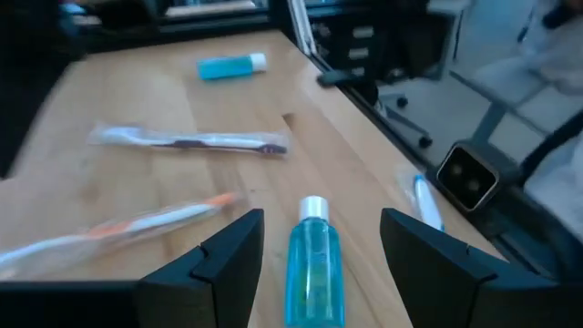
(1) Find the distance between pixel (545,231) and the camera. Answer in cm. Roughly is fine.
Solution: It's roughly 21 cm from the lens.
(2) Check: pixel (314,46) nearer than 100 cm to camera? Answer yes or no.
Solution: Yes
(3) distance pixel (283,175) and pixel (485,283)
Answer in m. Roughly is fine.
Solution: Somewhere around 0.22 m.
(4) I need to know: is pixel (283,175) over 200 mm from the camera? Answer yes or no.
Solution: Yes
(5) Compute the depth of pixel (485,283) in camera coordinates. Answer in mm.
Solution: That's 57 mm.
